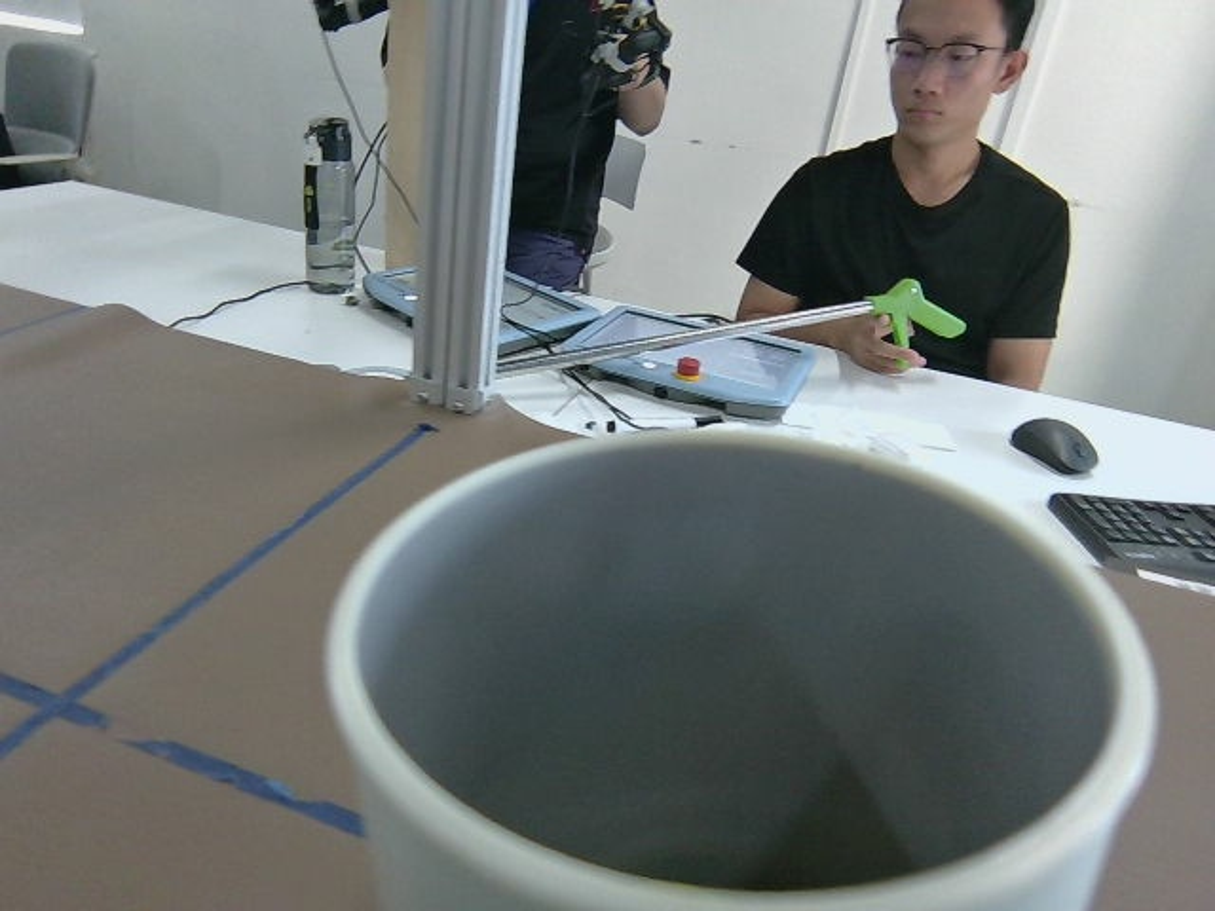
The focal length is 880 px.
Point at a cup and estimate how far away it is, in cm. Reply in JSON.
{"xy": [693, 669], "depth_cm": 13.0}
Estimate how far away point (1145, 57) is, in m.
2.08
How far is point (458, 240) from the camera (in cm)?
65.7
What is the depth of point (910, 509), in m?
0.11
